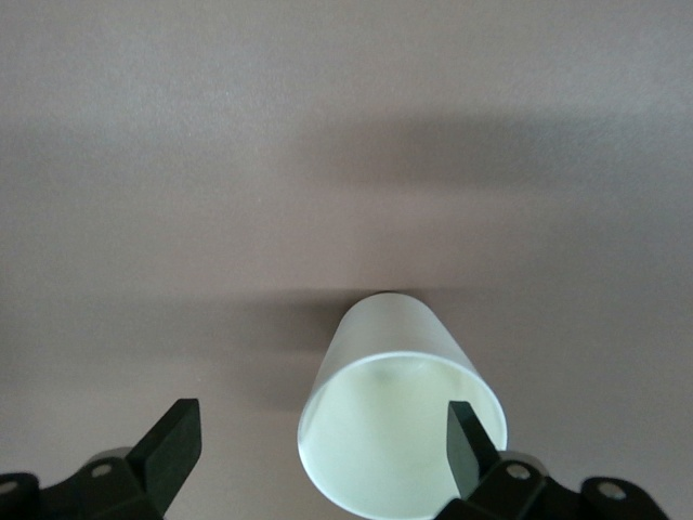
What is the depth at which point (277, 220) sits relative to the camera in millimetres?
212

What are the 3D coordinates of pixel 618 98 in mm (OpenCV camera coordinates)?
(125, -78, 194)

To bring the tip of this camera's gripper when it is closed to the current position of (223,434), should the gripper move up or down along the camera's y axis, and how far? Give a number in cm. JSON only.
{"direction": "down", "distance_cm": 4.1}

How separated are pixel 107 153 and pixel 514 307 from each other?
222 millimetres

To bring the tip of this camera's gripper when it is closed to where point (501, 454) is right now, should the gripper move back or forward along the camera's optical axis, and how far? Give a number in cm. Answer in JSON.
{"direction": "back", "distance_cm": 4.6}

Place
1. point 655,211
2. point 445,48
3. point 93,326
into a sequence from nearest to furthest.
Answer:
point 445,48 < point 655,211 < point 93,326

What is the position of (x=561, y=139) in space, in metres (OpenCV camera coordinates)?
(0.101, -0.060, 0.199)

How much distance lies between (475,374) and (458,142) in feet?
0.37

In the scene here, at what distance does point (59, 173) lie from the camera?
0.20 m

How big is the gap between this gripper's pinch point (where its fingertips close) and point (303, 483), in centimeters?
12.8

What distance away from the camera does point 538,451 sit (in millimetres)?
257

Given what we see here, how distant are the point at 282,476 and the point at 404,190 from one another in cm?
19.2

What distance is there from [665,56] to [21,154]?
305 millimetres

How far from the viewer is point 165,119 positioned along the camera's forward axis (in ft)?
0.65

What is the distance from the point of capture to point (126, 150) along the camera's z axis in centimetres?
20.2

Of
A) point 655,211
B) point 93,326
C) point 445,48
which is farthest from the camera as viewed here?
point 93,326

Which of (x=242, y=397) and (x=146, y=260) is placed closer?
(x=146, y=260)

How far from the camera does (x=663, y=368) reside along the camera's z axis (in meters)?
0.24

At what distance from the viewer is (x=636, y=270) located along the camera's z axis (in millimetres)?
220

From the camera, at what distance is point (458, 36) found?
0.610ft

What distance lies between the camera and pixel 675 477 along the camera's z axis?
263mm

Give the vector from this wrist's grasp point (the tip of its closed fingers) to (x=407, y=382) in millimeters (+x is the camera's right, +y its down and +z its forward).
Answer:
(42, 2, 64)

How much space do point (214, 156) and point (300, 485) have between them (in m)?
0.21

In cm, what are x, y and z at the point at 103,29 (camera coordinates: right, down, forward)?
(-11.0, -10.5, 18.5)

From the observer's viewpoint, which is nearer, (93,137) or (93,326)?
(93,137)

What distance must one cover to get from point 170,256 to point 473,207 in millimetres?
158
